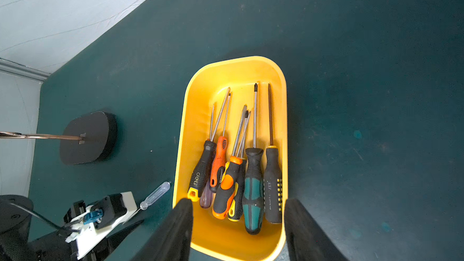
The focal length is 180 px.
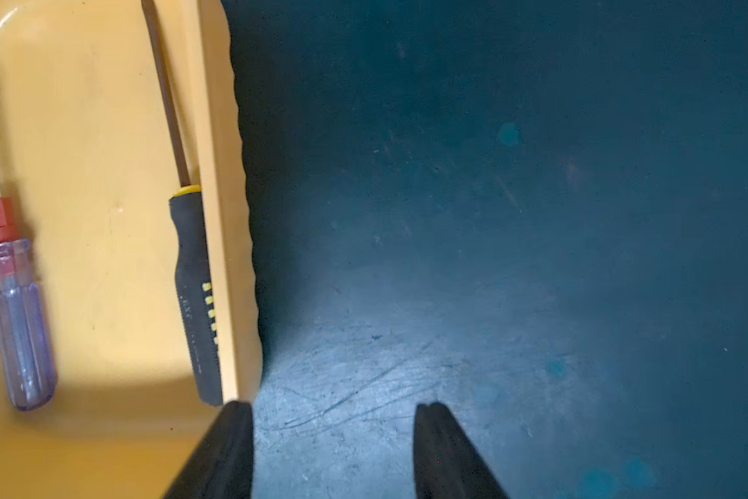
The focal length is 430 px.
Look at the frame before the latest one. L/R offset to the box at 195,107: left: 7cm
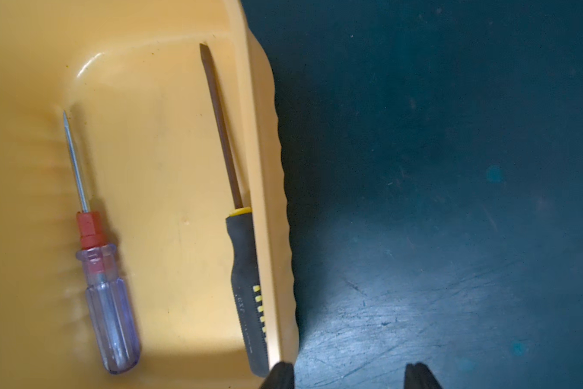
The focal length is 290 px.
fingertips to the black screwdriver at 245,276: 10cm
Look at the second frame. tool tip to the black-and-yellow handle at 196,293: 12cm
